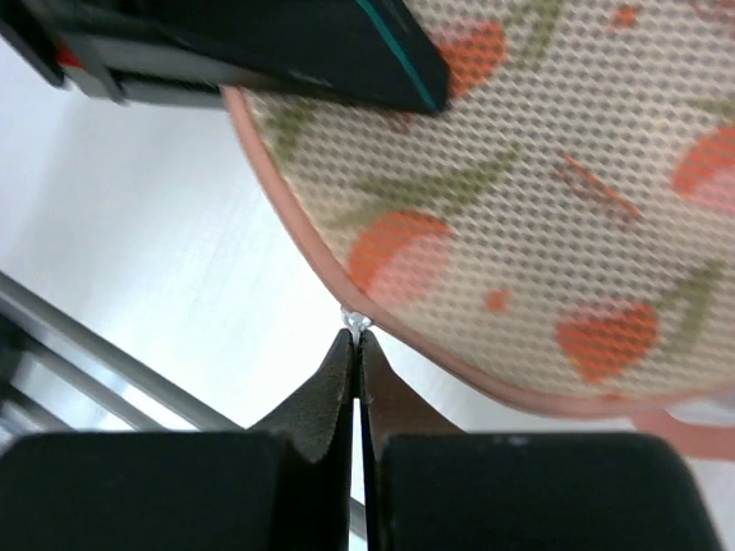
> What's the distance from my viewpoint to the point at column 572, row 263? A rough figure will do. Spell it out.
thirteen centimetres
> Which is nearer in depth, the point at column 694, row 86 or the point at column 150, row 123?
the point at column 694, row 86
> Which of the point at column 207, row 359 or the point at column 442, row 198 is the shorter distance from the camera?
the point at column 442, row 198
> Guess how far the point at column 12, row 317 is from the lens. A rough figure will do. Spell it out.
twenty-six centimetres
